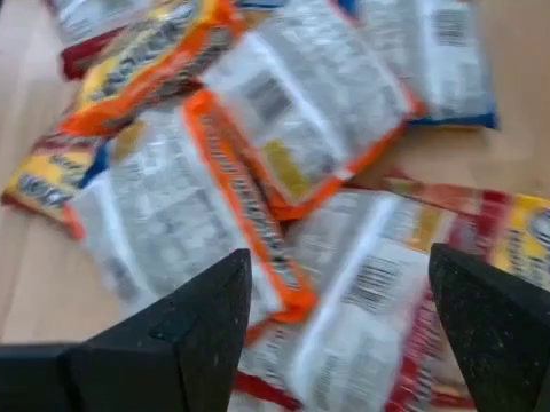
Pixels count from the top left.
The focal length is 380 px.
To bring the tool in line with the orange Maruchan packet at x=150, y=63, nudge it left.
Before approaching the orange-and-white packet at x=316, y=101, the arm must first move 0.2 centimetres left and 3.6 centimetres up.
Aligning the fingers with the orange Maruchan packet at x=150, y=63, as seen in the wrist camera, takes a vertical move of 5.8 centimetres up.
Looking through the camera, the orange Maruchan packet at x=150, y=63 is about 24.4 centimetres away.
